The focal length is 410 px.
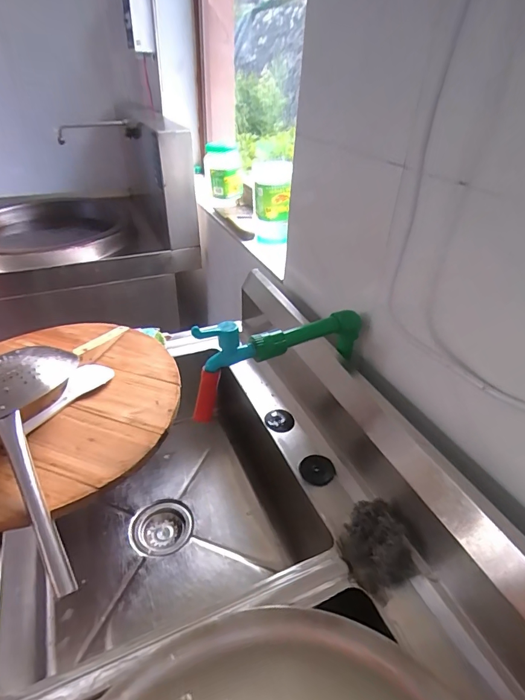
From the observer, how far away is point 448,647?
460mm

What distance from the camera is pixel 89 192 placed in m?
2.037

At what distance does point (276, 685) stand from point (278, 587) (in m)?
0.095

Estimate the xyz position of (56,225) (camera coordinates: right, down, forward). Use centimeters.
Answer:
(-89.0, -53.6, 175.2)

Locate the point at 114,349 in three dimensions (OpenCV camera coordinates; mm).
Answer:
(-285, -1, 783)

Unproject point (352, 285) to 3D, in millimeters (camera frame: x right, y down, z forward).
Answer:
(189, -136, 848)

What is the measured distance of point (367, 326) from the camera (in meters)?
0.648

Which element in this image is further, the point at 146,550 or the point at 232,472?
the point at 232,472

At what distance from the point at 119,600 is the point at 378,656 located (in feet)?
1.384

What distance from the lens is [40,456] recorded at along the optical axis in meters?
0.576

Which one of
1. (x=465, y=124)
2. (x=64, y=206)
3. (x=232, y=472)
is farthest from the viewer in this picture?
(x=64, y=206)

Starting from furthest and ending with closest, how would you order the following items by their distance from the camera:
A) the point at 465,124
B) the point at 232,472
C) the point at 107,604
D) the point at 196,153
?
1. the point at 196,153
2. the point at 232,472
3. the point at 107,604
4. the point at 465,124

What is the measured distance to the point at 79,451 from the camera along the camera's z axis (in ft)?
1.937

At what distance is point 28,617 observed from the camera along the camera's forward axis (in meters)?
0.580

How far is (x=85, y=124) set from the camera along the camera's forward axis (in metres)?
1.613

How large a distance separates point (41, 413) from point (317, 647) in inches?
20.49

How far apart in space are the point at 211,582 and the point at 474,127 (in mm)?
731

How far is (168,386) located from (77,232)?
1.384 m

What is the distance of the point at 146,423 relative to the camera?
645 millimetres

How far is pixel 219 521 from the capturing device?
0.774 m

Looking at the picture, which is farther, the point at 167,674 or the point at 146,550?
the point at 146,550

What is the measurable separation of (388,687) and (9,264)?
1.492 meters

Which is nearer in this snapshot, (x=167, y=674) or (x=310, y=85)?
(x=167, y=674)
